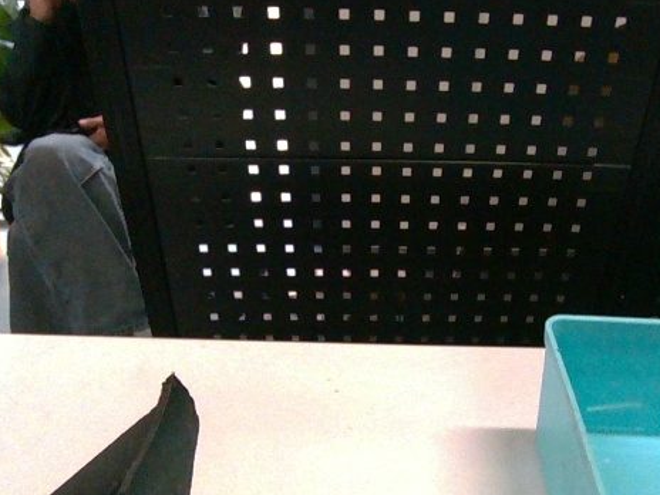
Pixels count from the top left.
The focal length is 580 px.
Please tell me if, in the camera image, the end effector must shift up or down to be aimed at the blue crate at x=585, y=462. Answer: Down
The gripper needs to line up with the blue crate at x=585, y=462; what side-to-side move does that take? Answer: Right: 3.6 inches
